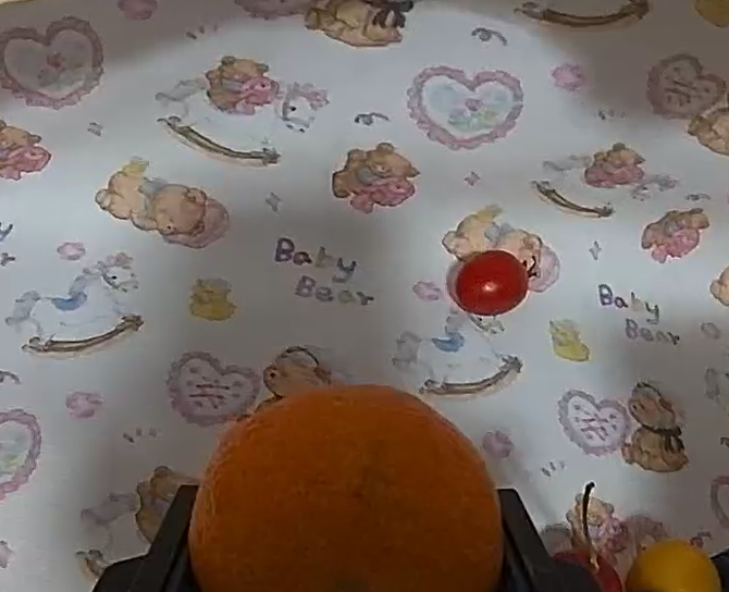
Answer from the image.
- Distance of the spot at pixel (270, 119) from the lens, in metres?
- The spot at pixel (270, 119) sits about 0.213 m away.
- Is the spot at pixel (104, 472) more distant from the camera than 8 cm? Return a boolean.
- true
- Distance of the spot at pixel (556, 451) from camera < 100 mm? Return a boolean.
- false
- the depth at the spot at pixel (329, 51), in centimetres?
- Estimated at 19.2 cm.
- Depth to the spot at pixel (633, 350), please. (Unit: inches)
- Maybe 9.8 in.
